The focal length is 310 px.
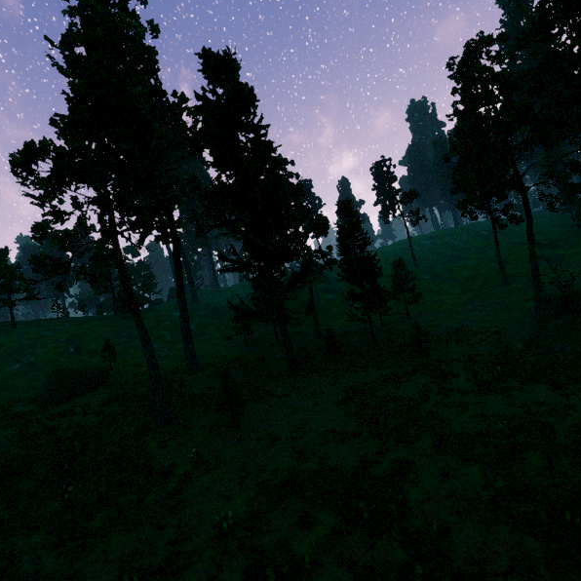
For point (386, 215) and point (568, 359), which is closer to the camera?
point (568, 359)

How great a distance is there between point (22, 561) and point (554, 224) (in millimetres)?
91938

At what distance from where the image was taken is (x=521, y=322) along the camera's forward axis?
1278 inches

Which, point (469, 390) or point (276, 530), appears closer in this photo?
point (276, 530)

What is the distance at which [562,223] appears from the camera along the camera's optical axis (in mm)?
67455

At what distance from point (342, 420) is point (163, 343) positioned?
37.6 meters

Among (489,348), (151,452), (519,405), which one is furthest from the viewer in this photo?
(489,348)

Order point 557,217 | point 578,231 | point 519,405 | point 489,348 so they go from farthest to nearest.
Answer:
point 557,217 → point 578,231 → point 489,348 → point 519,405

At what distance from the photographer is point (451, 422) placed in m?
16.4

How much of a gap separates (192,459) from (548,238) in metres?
75.7

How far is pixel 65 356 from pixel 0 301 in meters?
24.9

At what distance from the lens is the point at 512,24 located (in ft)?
240

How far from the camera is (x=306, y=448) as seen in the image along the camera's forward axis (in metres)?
16.6

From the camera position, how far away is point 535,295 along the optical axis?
32386 mm

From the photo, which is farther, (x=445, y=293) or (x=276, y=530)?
(x=445, y=293)

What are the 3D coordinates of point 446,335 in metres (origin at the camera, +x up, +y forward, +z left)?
(-4.72, 32.74, -16.28)

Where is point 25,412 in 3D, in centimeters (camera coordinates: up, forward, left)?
(-969, 2481, 2101)

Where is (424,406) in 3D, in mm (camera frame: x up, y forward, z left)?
(-6932, 18751, -7952)

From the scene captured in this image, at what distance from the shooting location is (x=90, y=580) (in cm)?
1043

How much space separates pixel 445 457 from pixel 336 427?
6337 mm

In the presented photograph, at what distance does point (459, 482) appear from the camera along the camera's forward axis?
12062mm

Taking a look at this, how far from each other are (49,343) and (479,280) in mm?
66166

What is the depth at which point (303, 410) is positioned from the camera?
21.7 meters
